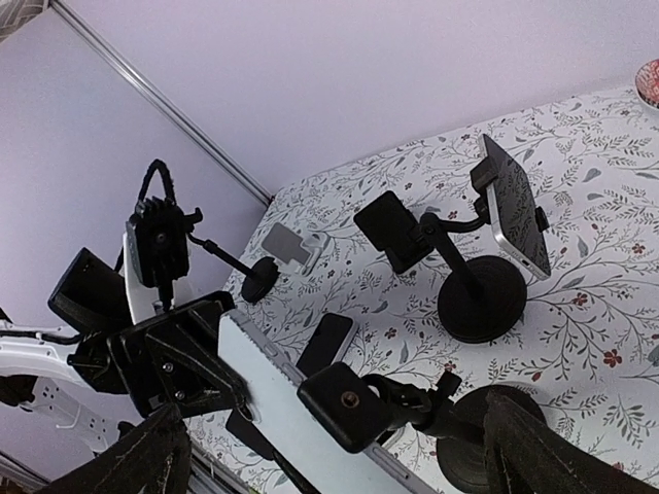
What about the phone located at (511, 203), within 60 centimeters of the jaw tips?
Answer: Yep
